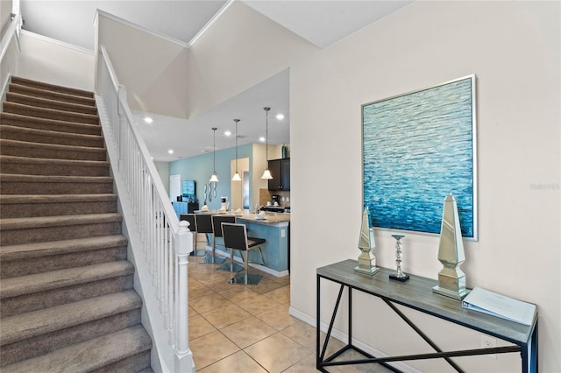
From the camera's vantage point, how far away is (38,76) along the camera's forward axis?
206 inches

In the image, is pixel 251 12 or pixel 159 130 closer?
pixel 251 12

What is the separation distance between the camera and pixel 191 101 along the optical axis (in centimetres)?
449

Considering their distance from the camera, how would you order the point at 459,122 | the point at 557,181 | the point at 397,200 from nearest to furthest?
1. the point at 557,181
2. the point at 459,122
3. the point at 397,200

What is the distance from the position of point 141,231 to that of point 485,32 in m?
2.66

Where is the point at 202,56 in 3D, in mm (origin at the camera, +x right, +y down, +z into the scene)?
(-1243, -2062, 4160)

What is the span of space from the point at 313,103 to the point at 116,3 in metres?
4.38

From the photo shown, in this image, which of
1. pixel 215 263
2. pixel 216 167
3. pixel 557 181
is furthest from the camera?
pixel 216 167

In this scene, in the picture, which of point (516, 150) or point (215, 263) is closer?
point (516, 150)

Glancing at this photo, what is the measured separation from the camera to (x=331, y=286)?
7.72 feet

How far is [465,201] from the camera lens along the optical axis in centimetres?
156

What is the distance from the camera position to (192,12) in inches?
183

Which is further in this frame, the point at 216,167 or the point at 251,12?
the point at 216,167

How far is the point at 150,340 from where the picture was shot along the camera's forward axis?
5.43 ft

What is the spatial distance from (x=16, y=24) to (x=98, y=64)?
1.21 m

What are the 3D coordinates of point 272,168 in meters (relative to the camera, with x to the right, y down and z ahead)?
(-0.23, -0.49, 7.14)

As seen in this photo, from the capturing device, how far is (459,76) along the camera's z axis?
62.6 inches

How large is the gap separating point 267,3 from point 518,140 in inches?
66.8

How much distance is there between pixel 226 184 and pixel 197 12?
438 centimetres

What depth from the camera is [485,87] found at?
150 centimetres

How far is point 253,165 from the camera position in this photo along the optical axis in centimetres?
705

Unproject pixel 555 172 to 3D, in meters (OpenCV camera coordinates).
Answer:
(1.35, -0.07, 1.29)

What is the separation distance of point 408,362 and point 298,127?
214cm
